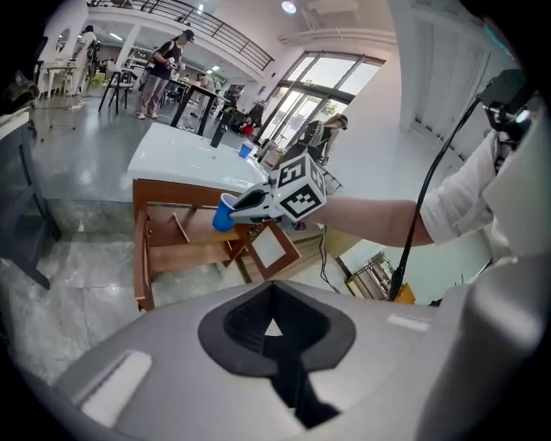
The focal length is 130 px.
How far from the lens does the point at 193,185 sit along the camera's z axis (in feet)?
1.087

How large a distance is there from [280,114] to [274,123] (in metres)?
0.396

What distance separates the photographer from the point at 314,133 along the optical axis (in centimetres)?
150.2

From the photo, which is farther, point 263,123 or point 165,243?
point 263,123

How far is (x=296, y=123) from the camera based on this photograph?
3.393 metres

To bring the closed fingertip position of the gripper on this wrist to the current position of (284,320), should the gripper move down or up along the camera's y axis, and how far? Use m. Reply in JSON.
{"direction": "down", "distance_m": 0.028}

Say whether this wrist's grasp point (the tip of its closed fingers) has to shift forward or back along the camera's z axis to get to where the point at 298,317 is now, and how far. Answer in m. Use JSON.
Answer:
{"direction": "back", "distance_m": 0.034}

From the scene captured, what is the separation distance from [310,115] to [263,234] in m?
3.952

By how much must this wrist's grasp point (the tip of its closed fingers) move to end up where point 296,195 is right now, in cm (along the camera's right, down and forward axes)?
(2.6, -8.7, 7.8)

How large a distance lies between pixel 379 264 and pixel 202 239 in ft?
8.762

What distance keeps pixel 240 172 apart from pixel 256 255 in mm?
457

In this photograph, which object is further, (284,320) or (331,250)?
(331,250)

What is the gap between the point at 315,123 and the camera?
1427 mm

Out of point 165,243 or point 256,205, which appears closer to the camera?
point 256,205

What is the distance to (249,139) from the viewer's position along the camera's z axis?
4.221 meters

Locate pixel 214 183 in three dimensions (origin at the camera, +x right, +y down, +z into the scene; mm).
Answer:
(-181, -106, 373)

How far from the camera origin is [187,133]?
19.03 inches

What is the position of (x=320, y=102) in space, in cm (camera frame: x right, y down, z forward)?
(131.8, -324.8, 282.0)

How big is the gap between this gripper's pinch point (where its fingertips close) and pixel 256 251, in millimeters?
640

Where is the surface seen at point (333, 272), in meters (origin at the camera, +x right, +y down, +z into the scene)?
(1.011, 0.917, 1.992)

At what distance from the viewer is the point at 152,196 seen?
0.895 feet

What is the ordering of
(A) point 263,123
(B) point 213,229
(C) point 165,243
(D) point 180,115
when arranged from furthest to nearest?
1. (A) point 263,123
2. (D) point 180,115
3. (B) point 213,229
4. (C) point 165,243

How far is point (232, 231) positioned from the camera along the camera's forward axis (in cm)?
76.4

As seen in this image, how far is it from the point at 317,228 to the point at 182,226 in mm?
2121

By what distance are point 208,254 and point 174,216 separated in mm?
396

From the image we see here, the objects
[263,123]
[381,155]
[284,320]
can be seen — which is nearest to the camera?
[284,320]

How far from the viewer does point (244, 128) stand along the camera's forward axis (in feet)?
13.184
